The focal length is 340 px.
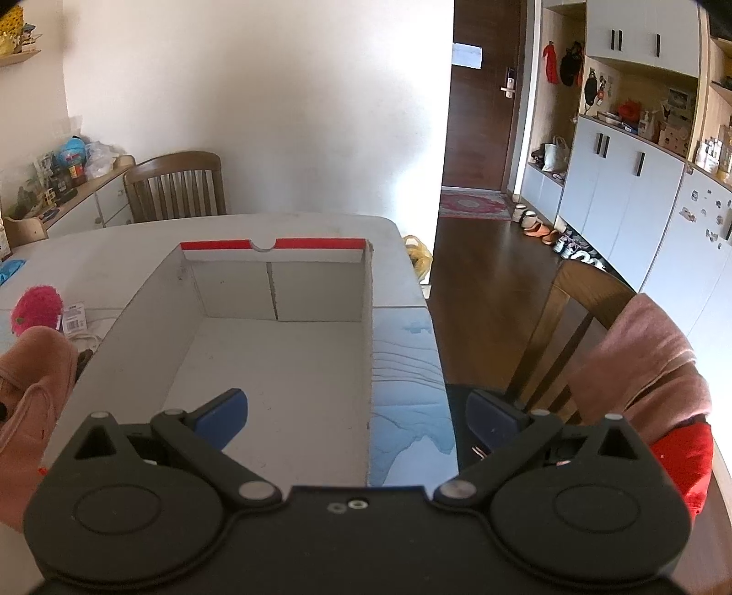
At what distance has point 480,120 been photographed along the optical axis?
245.5 cm

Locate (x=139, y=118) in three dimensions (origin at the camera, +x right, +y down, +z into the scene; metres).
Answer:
(-0.903, -0.801, 1.009)

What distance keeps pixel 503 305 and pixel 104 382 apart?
169.8 cm

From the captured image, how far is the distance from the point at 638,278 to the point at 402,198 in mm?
1380

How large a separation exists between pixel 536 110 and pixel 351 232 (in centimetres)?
267.1

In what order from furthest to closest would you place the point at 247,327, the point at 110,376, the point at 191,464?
the point at 247,327
the point at 110,376
the point at 191,464

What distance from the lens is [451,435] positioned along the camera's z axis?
284 millimetres

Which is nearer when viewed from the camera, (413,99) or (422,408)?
(422,408)

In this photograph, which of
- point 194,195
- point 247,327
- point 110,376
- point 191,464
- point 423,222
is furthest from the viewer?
point 423,222

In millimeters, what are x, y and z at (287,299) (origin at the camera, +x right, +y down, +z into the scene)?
(-79, -16, 367)

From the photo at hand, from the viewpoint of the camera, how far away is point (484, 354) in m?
1.373

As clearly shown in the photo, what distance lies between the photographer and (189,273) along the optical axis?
0.350 meters

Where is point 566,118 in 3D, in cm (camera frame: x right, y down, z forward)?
(172.2, -163.3, 212.7)

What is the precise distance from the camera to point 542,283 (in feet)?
5.930

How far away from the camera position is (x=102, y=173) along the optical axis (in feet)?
3.300

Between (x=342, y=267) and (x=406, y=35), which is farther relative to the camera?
(x=406, y=35)

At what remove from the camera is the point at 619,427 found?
7.0 cm

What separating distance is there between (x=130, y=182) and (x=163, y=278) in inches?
45.88

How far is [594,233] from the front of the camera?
69.89 inches

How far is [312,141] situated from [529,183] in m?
2.173

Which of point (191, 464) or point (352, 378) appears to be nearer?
point (191, 464)

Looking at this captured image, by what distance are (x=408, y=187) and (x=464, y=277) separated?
0.723 meters

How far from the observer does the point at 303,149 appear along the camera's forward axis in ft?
3.885
